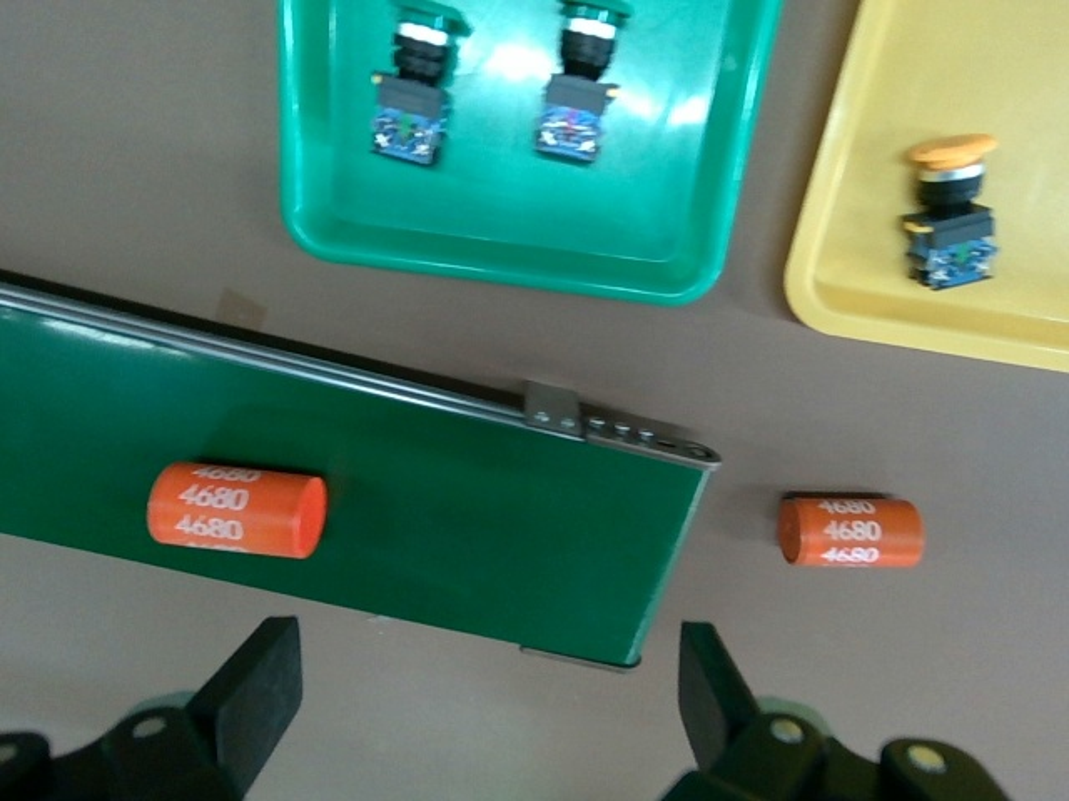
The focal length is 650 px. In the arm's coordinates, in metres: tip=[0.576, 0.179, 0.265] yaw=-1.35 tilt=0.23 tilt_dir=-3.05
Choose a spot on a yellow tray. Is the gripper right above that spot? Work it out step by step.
Yellow tray: at (854, 292)
Spot straight below the gripper: (530, 354)
Offset right in the image ≈ 0.200 m
Offset up in the image ≈ 0.040 m
Image right, in the arm's axes = (cos(yaw), sin(yaw)) = (cos(-1.35), sin(-1.35)) = (0.219, -0.976)
Image up, in the arm's axes = (-sin(yaw), cos(yaw)) = (0.976, 0.219)
Move = offset right × image right + offset up × image up = 0.200 × (0.219, -0.976) + 0.040 × (0.976, 0.219) = (0.083, -0.186) m
Target = tip + move = (0.576, 0.179) + (0.083, -0.186) = (0.659, -0.007) m
Distance to move = √(0.083² + (-0.186)²) = 0.204 m
Lined up (within 0.02 m)? 0.204 ≥ 0.02, so no
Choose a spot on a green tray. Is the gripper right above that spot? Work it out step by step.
Green tray: at (501, 252)
Spot straight below the gripper: (530, 354)
Offset right in the image ≈ -0.015 m
Offset up in the image ≈ 0.066 m
Image right, in the arm's axes = (cos(yaw), sin(yaw)) = (cos(-1.35), sin(-1.35)) = (0.219, -0.976)
Image up, in the arm's axes = (-sin(yaw), cos(yaw)) = (0.976, 0.219)
Move = offset right × image right + offset up × image up = -0.015 × (0.219, -0.976) + 0.066 × (0.976, 0.219) = (0.061, 0.029) m
Target = tip + move = (0.576, 0.179) + (0.061, 0.029) = (0.637, 0.208) m
Distance to move = √(0.061² + 0.029²) = 0.068 m
Lined up (within 0.02 m)? 0.068 ≥ 0.02, so no
